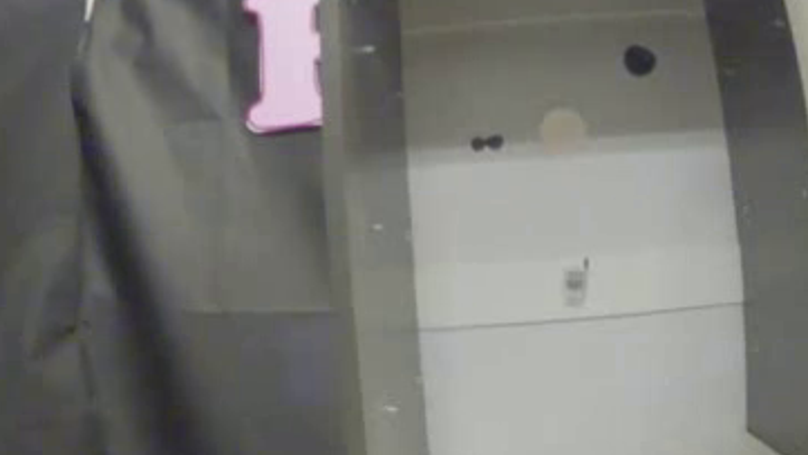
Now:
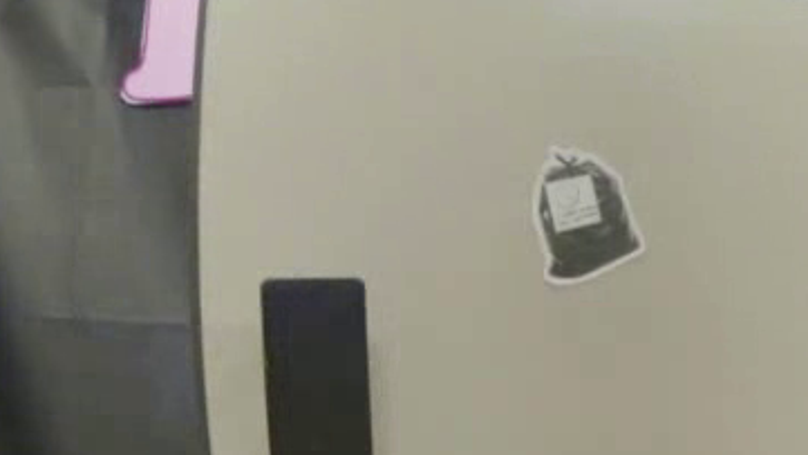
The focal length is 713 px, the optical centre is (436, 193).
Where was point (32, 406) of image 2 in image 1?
[186, 387]
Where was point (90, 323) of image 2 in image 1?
[235, 315]
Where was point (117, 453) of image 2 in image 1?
[260, 422]
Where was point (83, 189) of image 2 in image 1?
[223, 205]
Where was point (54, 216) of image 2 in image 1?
[200, 229]
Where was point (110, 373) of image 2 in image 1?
[253, 355]
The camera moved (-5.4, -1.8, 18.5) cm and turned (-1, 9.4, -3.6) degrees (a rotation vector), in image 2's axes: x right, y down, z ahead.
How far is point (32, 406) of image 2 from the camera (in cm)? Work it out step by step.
In image 1: (186, 387)
Lens distortion: too large to triangulate
Depth by eye ~ 82.4 cm
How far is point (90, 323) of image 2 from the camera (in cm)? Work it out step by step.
In image 1: (235, 315)
Lens distortion: too large to triangulate
Depth by eye ~ 87.6 cm
